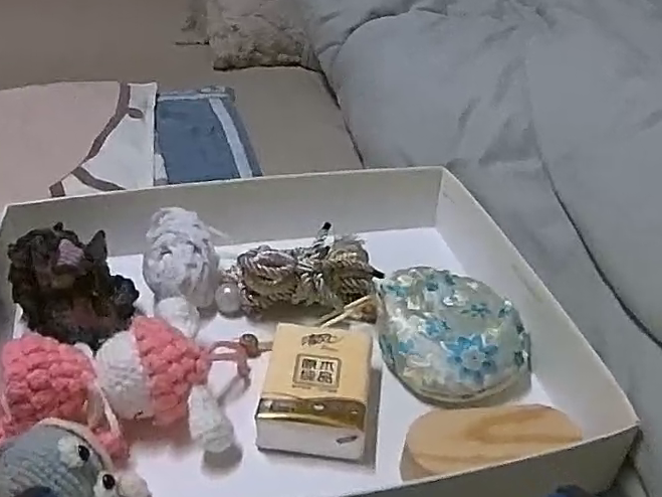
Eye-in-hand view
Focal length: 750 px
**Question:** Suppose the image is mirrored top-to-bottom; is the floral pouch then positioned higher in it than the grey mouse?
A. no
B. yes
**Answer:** A.

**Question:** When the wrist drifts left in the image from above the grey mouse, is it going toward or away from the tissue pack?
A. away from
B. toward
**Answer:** A.

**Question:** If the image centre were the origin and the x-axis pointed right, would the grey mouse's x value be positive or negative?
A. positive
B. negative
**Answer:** B.

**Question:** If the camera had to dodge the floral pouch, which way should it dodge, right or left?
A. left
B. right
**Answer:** A.

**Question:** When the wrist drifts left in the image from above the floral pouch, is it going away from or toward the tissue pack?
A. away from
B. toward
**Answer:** B.

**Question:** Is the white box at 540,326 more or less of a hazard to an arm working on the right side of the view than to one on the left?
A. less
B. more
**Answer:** B.

